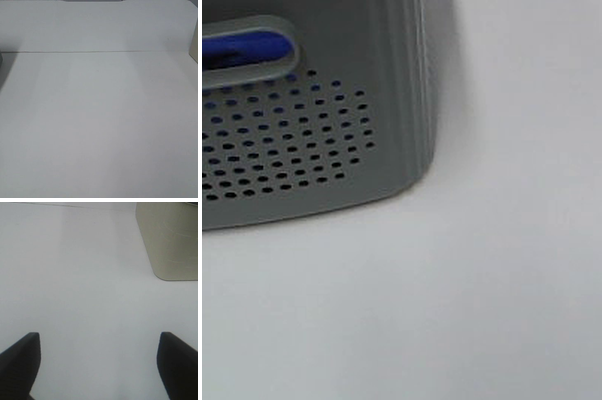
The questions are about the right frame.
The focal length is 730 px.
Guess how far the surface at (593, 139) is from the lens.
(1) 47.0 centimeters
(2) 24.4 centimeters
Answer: (1)
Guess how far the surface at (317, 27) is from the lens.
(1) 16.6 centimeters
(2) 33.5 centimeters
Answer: (2)
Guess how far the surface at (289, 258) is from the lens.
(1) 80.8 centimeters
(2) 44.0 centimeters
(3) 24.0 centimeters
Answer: (2)
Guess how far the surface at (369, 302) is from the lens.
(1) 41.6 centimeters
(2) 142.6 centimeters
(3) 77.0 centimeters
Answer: (1)
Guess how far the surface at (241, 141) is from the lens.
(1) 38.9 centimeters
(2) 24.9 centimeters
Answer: (1)
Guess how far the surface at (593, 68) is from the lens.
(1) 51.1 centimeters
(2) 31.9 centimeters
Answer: (1)
